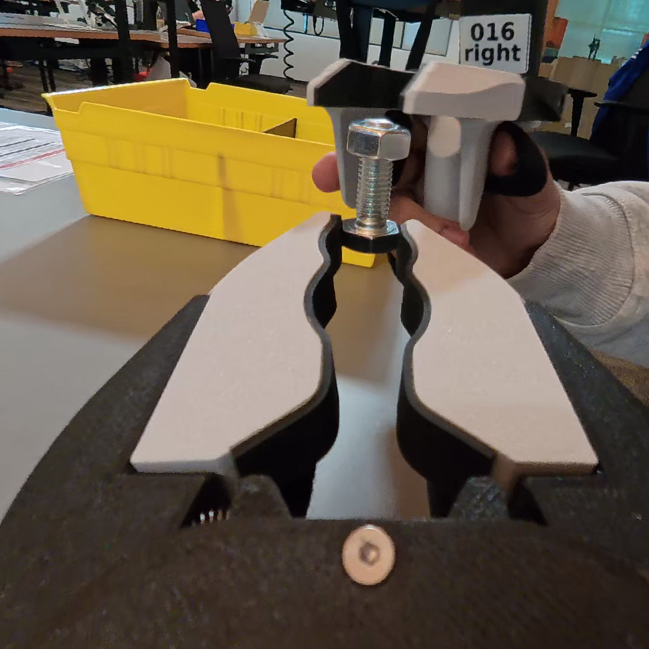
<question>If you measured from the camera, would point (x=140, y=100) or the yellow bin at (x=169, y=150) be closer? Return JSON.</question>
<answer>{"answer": "yellow bin at (x=169, y=150)"}</answer>
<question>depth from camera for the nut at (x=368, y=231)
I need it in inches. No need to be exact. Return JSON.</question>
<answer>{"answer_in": 5}</answer>
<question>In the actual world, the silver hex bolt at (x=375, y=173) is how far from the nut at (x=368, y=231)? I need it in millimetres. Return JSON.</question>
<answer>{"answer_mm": 17}</answer>
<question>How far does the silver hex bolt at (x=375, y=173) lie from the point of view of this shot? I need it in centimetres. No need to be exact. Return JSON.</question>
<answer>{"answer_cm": 12}</answer>
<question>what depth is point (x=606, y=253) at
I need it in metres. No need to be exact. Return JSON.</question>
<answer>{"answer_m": 0.24}</answer>
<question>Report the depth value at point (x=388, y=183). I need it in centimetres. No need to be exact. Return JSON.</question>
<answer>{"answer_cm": 12}</answer>
